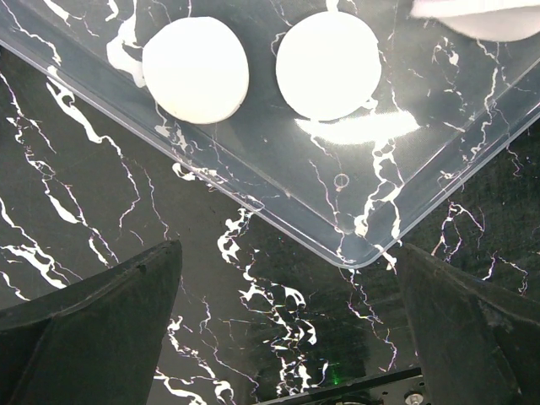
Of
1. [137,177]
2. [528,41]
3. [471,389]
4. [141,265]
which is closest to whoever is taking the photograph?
[471,389]

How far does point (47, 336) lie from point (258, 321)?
0.278 metres

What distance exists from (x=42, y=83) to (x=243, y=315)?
9.21 inches

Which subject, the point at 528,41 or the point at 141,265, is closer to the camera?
the point at 141,265

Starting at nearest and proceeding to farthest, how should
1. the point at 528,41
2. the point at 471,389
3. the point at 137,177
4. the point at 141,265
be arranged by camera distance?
the point at 471,389 < the point at 141,265 < the point at 528,41 < the point at 137,177

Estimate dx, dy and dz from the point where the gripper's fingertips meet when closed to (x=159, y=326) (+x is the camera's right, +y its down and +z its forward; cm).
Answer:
(-4.5, 2.4, -2.1)

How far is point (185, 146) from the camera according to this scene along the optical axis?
0.827ft

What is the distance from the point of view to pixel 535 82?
0.725 feet

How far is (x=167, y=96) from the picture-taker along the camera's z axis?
0.735ft

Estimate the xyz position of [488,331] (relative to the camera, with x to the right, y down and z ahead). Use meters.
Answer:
(0.049, 0.029, 0.077)

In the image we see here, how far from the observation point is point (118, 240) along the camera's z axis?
29.3cm

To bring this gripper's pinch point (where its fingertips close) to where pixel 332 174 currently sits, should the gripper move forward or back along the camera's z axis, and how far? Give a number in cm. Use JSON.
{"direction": "forward", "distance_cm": 10.9}

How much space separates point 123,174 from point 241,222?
0.091m

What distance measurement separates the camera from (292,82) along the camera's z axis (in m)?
0.219

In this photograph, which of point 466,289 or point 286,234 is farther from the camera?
point 286,234

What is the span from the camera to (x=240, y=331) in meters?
0.343

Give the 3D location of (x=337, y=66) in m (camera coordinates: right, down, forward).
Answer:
(0.040, -0.080, 0.213)

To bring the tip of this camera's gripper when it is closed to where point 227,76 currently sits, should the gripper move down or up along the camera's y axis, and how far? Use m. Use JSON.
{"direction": "up", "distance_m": 0.093}

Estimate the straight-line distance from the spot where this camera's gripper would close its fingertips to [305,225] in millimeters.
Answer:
133

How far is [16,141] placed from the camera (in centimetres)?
25.5

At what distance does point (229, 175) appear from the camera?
26.2cm

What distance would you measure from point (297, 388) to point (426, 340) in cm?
31.3

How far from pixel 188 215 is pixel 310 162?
0.101 meters

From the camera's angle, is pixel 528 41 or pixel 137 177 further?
pixel 137 177

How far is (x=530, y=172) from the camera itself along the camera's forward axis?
25.2 centimetres

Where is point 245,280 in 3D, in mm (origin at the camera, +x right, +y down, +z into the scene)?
(-20, 66, 311)
